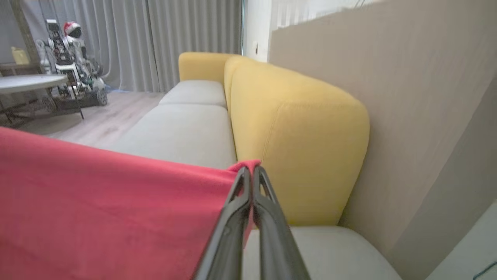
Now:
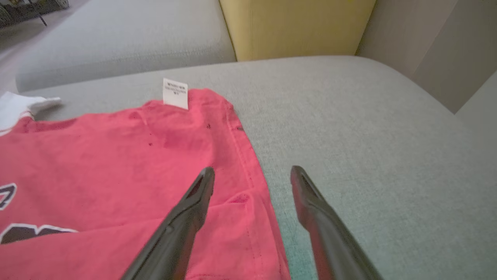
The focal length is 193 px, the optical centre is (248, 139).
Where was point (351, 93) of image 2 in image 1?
out of view
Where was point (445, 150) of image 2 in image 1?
out of view
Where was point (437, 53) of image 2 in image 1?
[414, 240]
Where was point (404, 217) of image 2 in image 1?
out of view
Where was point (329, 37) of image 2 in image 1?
[324, 202]
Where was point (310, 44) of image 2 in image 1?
[309, 206]
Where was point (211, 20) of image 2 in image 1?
[227, 158]
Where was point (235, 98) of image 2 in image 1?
out of view
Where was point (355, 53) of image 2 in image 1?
[347, 210]
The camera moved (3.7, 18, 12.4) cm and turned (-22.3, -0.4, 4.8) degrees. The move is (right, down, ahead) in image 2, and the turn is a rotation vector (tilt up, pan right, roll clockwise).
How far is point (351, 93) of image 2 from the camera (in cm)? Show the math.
Match in image 1: out of view, so can't triangulate
Depth by eye ~ 28.6 cm
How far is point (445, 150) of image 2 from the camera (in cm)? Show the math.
Match in image 1: out of view, so can't triangulate
Depth by eye ~ 22.1 cm
